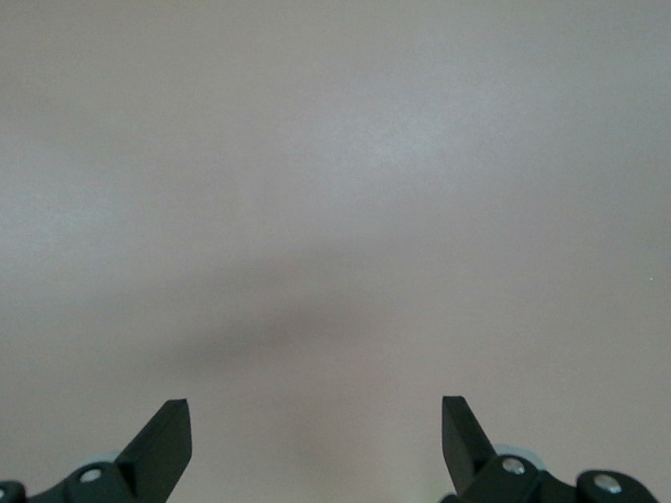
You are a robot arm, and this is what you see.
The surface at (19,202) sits 24.7 inches from the camera.
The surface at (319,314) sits 25.0 inches from the camera.
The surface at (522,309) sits 24.5 inches from the camera.
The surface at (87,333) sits 25.6 inches from the camera.
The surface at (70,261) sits 25.1 inches from the camera.
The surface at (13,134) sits 24.2 inches from the camera.
